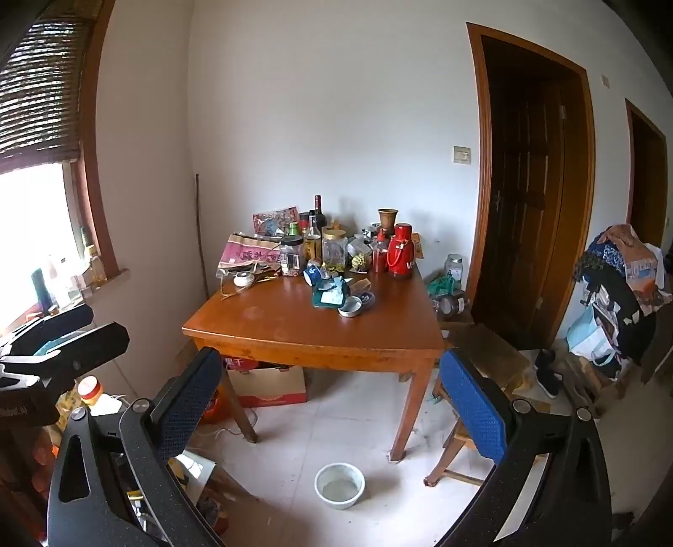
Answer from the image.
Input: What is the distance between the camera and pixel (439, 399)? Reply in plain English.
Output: 1167 mm.
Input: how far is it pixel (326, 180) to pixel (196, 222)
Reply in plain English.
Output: Just about 767 mm.
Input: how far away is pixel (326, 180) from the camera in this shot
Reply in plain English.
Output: Somewhere near 1150 mm.
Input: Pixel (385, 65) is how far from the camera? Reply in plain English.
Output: About 853 mm from the camera.
